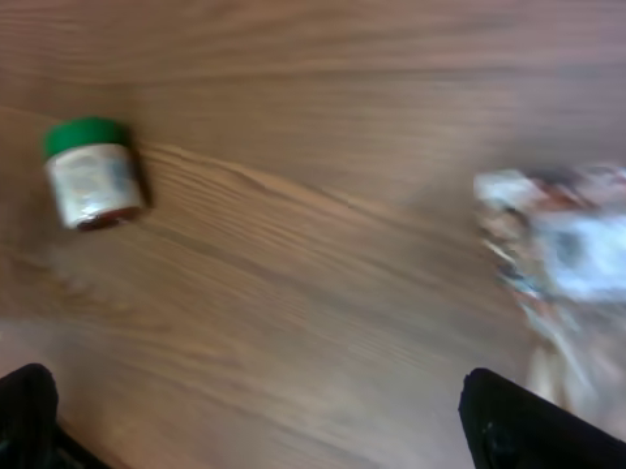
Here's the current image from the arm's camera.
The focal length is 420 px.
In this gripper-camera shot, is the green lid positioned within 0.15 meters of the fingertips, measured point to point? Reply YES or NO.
NO
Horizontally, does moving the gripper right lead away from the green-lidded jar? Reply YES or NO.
YES
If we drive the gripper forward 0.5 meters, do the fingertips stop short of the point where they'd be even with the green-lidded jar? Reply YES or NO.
NO
